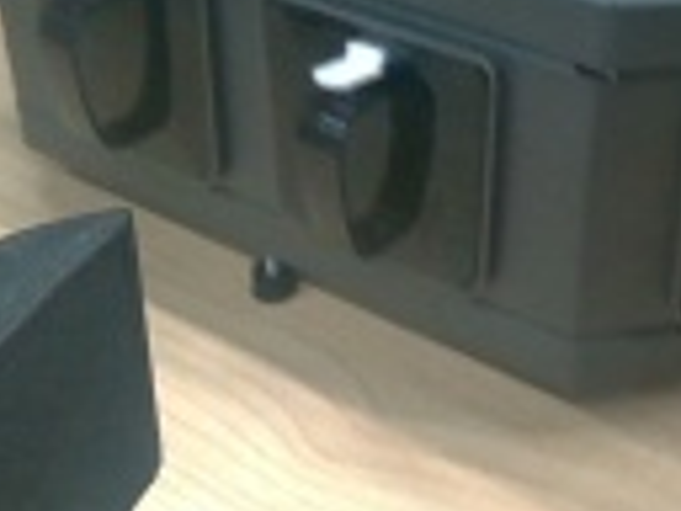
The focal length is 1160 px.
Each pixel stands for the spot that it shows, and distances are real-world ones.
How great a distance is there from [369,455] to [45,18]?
183 mm

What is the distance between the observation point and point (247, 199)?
0.436 meters

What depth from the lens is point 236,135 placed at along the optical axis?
421 millimetres

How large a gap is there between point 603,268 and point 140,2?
0.183 meters

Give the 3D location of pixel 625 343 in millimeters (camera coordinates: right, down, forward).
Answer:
(91, 28, 363)

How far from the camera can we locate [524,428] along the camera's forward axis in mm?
395

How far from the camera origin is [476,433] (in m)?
0.395

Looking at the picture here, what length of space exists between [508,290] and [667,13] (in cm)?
11.1

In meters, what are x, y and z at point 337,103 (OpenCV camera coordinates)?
(0.000, -0.045, 0.347)

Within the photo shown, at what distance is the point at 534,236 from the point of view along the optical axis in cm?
35.1

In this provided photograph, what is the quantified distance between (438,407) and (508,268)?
6.5 cm

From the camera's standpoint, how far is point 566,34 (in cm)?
30.8

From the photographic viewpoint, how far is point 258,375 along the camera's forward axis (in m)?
0.425

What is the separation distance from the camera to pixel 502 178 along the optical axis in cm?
34.7

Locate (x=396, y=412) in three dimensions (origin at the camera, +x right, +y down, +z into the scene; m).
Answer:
(0.021, 0.053, 0.405)

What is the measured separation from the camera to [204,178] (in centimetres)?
44.0
